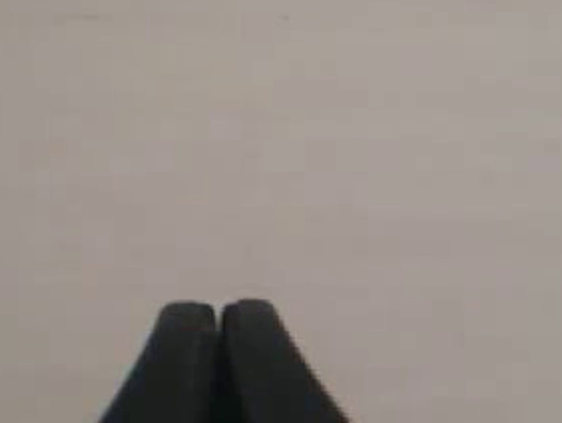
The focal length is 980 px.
### Need the farther of the point at [218, 204] and the point at [333, 10] from the camera.
The point at [333, 10]

### In this picture, how far from the camera is the point at [78, 164]? No need to be exact. Write numbers in words.
Four hundred forty-five millimetres

### Hey, which is nearer the camera, the point at [287, 16] or the point at [523, 318]?
The point at [523, 318]

### Give me the depth of the point at [64, 38]. No need to be exact. Write numbers in words.
Five hundred thirty-five millimetres

### Estimate the real-world distance between the point at [333, 10] and the point at [287, 16]. No need to be exact. Write numbers in words.
Twenty-eight millimetres

### Estimate the distance from the camera to the point at [18, 124]. No need to be exact. Write numbers in words.
Four hundred sixty-eight millimetres

### Now find how far the point at [78, 164] is from the point at [218, 204]. No need to be exact. Write numbers in words.
Seventy millimetres

